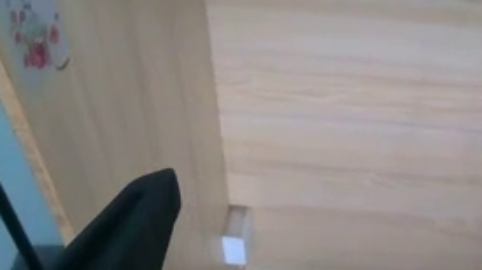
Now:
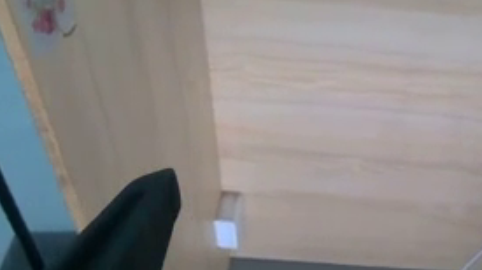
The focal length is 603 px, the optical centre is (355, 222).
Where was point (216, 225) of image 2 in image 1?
[224, 241]
